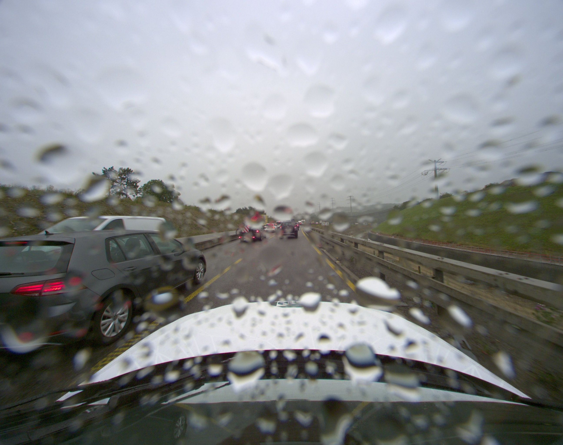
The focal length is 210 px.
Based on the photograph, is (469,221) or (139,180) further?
(469,221)

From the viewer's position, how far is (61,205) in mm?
22773

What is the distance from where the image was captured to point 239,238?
631 inches

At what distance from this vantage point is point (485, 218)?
6367 centimetres

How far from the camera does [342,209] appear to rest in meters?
15.7

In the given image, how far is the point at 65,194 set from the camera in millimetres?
25537

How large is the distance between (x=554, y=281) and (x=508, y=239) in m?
17.0

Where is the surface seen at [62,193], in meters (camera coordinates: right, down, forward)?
(-26.76, -3.28, 25.30)

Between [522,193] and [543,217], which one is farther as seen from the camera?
[522,193]

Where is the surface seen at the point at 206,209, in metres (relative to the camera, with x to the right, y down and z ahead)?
(-23.90, -3.57, 63.71)

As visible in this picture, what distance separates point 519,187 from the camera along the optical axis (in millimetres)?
70413

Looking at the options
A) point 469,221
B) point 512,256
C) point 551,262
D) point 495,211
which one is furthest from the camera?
point 469,221

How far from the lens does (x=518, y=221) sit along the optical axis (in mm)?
51529

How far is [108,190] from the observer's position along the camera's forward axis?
174 ft

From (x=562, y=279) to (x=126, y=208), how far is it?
225 feet

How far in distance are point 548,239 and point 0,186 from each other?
8081 cm

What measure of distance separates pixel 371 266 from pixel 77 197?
36321mm

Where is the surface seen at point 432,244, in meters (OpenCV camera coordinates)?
(48.40, 7.54, 69.41)

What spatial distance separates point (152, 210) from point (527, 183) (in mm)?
107746

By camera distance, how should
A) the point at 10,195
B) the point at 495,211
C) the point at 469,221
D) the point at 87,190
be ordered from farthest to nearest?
1. the point at 469,221
2. the point at 495,211
3. the point at 87,190
4. the point at 10,195

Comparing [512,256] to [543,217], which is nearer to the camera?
[512,256]

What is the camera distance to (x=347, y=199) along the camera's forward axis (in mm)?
15690

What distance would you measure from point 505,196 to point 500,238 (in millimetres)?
33344
